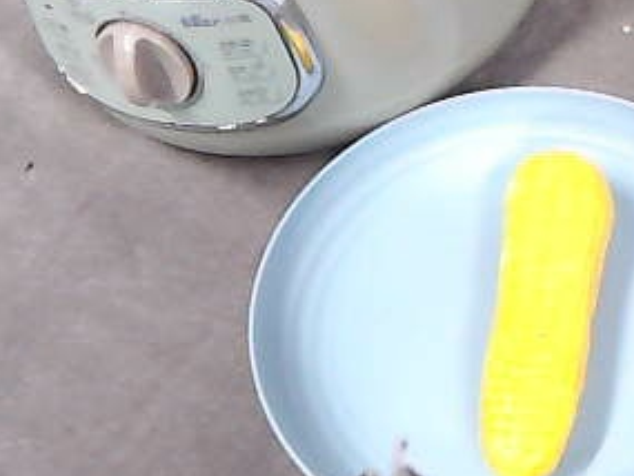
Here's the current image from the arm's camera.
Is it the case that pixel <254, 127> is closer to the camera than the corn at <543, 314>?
No
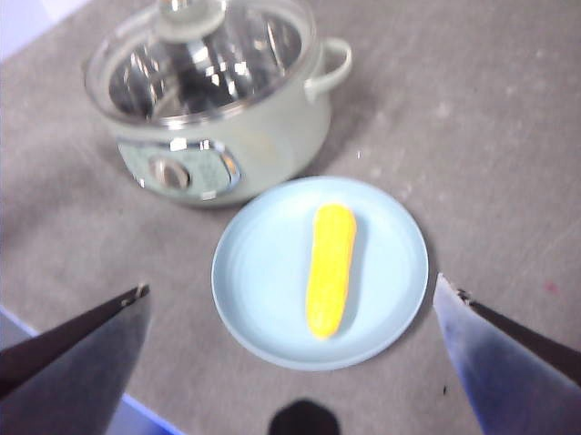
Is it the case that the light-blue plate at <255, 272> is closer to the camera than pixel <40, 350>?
No
